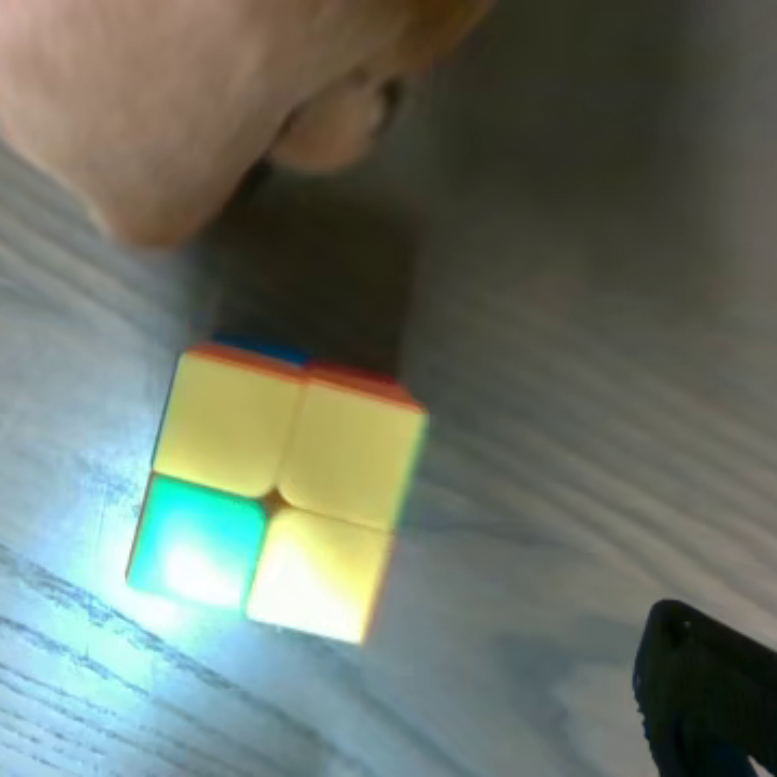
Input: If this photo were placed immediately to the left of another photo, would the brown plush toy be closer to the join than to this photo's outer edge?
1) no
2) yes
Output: 1)
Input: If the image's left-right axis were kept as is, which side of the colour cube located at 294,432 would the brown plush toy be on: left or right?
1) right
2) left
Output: 2)
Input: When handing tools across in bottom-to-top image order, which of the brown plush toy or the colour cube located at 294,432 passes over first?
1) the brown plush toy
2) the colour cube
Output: 2)
